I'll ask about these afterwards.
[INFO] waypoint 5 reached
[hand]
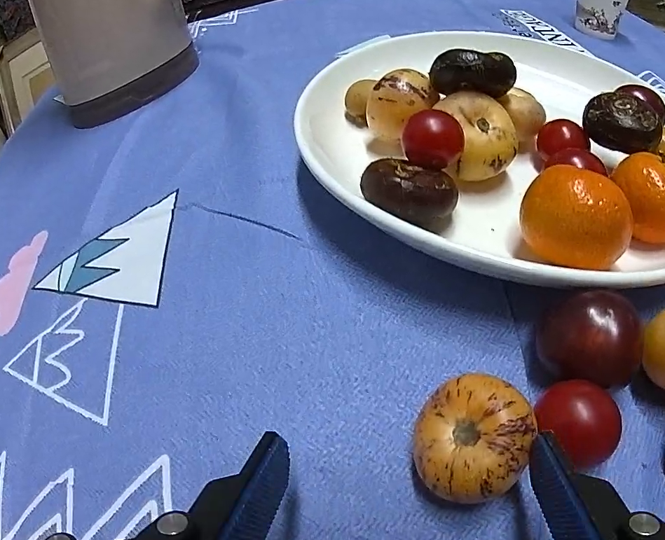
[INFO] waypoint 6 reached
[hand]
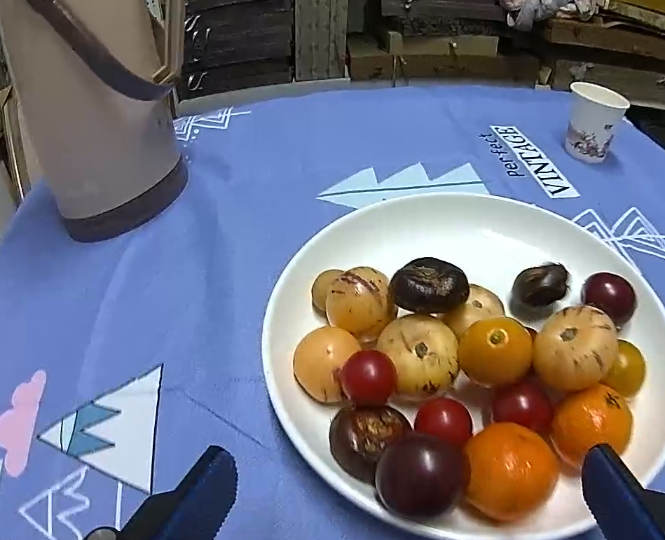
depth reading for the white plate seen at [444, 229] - 0.323 m.
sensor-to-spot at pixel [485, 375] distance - 0.195 m.
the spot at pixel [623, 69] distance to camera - 1.114 m.
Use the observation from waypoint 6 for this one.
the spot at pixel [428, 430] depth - 0.179 m.
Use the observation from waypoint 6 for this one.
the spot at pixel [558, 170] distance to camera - 0.420 m.
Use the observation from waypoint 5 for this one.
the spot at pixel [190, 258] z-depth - 0.219 m.
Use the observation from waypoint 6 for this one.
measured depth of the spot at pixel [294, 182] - 0.429 m.
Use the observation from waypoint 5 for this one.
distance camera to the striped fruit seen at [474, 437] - 0.111 m.
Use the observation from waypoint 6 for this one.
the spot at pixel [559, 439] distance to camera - 0.178 m.
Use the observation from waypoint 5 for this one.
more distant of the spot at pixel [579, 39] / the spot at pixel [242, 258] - The spot at pixel [579, 39].
